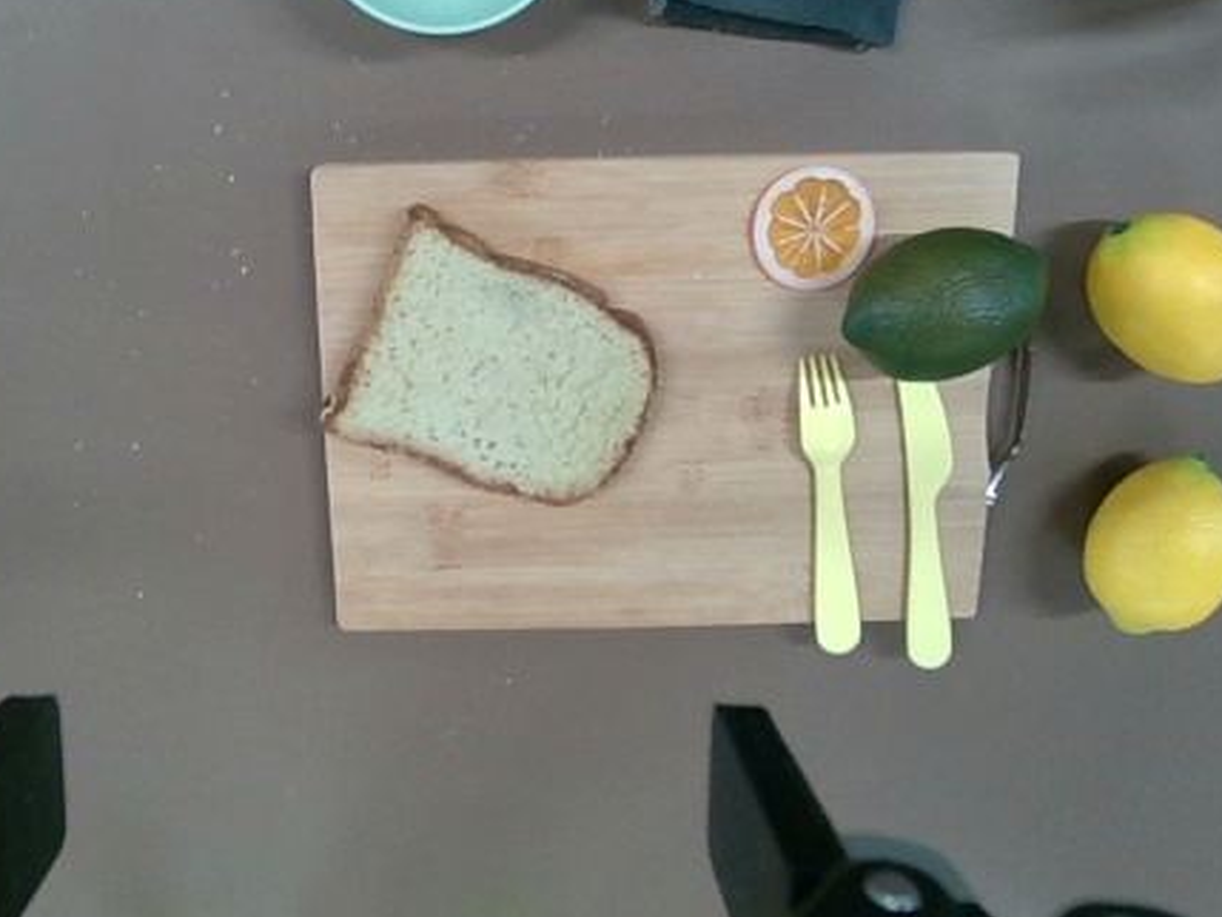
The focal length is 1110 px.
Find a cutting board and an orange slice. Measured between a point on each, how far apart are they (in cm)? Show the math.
Cutting board: pixel (693, 539), depth ≈ 55.9 cm
Orange slice: pixel (813, 217), depth ≈ 51.3 cm
Gap across the image ≈ 16.5 cm
Depth gap = 55.9 − 51.3 = 4.6 cm
Total distance = √(gap across the image² + depth gap²) = √(16.5² + 4.6²) = 17.1 cm
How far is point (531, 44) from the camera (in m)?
0.51
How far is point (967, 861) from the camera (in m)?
0.61
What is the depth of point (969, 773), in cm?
59.8
